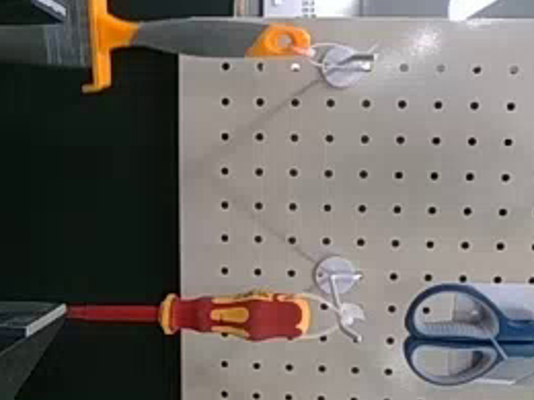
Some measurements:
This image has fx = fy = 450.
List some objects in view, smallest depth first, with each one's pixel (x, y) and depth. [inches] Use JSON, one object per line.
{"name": "red yellow screwdriver", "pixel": [251, 314], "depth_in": 11.3}
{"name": "white pegboard hook", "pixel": [337, 81], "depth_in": 14.1}
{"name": "white pegboard hook", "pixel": [335, 275], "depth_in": 14.7}

